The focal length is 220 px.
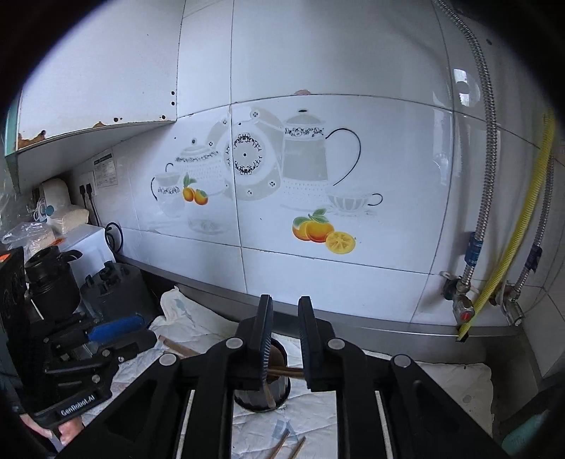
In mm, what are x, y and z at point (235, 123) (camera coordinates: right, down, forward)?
(-75, -187, 293)

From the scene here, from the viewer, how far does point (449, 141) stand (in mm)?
201

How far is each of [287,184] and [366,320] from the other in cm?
27.0

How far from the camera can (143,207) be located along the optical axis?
0.446 metres

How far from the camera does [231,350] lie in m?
0.071

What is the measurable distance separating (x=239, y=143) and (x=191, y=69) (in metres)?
0.189

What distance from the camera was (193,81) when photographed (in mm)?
277

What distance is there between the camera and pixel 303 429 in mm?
260

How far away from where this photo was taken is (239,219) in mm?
364

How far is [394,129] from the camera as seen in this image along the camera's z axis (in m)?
0.225

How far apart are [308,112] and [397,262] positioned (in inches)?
9.96

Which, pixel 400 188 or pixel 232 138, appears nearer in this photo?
pixel 400 188

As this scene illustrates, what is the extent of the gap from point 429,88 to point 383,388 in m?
0.323

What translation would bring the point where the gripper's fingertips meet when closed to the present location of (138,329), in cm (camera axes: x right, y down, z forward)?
(-12.5, 3.7, 1.6)

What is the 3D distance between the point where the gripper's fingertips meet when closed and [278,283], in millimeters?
269

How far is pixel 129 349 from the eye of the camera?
122mm

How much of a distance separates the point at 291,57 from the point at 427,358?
569 millimetres

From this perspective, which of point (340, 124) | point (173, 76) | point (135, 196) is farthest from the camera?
point (135, 196)

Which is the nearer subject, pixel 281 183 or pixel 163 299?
pixel 281 183

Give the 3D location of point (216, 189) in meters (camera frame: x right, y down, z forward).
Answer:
(-0.116, -0.095, 0.355)

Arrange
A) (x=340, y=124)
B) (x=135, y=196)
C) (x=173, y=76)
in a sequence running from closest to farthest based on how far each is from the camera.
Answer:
(x=340, y=124), (x=173, y=76), (x=135, y=196)

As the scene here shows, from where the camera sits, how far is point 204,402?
47mm

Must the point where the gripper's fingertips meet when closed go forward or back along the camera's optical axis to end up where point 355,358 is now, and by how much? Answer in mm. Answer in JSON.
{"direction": "back", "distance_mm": 63}

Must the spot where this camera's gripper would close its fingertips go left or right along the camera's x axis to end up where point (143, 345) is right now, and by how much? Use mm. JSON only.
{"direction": "left", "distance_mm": 114}

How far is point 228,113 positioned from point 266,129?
2.86 inches

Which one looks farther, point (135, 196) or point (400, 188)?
point (135, 196)

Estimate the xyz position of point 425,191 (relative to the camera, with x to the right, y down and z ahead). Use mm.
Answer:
(193, -71, 243)
